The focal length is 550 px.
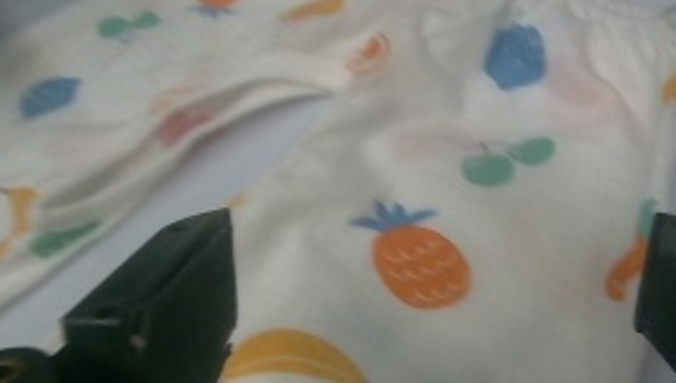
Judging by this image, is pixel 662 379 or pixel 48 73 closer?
pixel 662 379

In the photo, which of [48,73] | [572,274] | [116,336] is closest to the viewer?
[116,336]

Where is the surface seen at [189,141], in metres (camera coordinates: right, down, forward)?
(-0.055, -0.019, 0.211)

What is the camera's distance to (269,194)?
0.642 ft

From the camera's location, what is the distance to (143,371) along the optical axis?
0.07 metres

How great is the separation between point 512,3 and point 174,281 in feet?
0.67

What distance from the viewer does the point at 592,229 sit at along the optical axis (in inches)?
6.47

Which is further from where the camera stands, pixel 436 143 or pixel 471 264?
pixel 436 143

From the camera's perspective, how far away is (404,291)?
0.540ft

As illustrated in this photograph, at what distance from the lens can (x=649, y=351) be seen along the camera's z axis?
140mm

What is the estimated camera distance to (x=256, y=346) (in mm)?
164

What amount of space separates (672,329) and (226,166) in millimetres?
162

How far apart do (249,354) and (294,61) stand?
115mm

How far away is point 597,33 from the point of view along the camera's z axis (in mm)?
211

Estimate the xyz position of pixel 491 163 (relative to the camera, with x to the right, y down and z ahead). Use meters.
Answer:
(0.053, -0.009, 0.185)

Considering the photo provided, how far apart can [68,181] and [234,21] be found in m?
0.10

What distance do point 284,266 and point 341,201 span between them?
3.1cm

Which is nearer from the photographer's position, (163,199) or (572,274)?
(572,274)

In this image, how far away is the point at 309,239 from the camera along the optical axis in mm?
180

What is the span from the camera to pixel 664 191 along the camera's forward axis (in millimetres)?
167

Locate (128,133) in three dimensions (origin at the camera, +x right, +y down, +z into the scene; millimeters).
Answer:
(-81, -22, 221)

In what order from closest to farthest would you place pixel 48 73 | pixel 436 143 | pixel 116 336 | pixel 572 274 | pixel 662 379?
1. pixel 116 336
2. pixel 662 379
3. pixel 572 274
4. pixel 436 143
5. pixel 48 73

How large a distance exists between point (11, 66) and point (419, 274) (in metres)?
0.23
